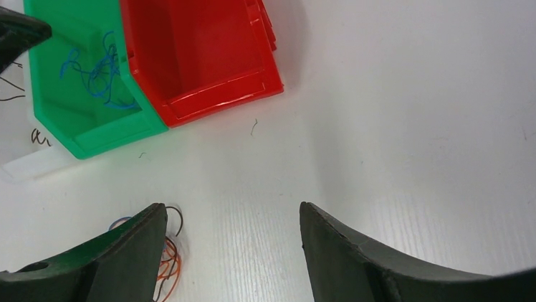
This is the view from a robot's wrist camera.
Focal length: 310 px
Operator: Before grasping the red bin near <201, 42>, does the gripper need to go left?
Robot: yes
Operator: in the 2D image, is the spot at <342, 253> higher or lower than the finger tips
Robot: lower
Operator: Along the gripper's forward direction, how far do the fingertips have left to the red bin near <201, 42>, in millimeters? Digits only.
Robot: 242
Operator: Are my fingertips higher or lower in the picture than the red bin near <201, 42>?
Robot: lower
